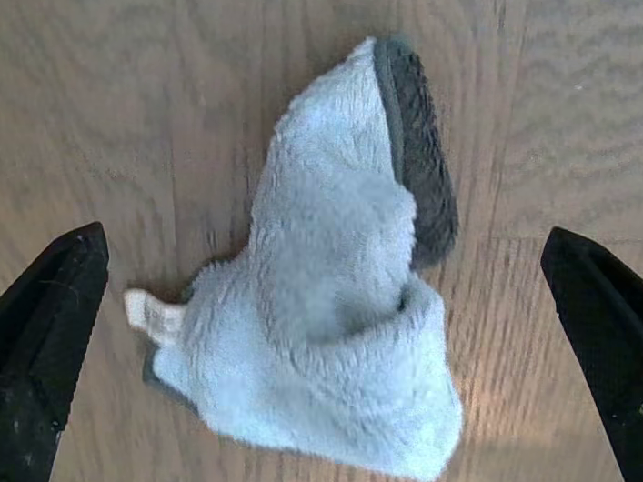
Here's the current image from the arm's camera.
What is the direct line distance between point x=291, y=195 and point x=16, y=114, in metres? 0.129
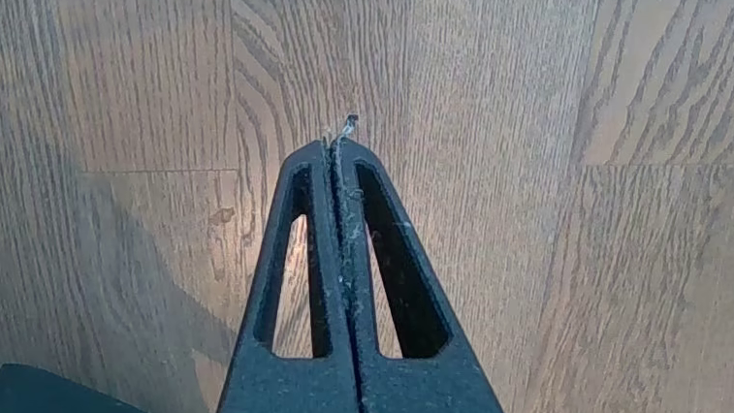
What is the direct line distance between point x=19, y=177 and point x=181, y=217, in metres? 0.129
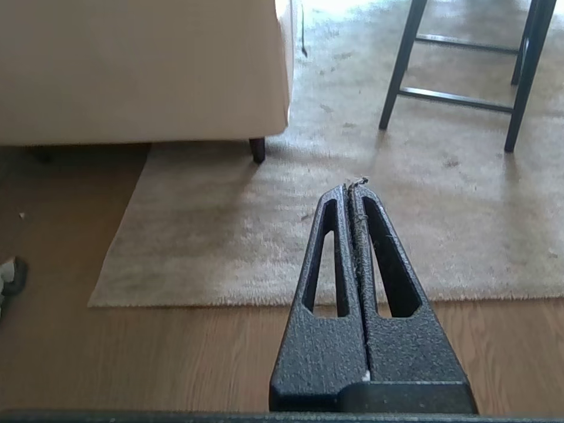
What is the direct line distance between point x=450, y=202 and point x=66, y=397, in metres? 0.933
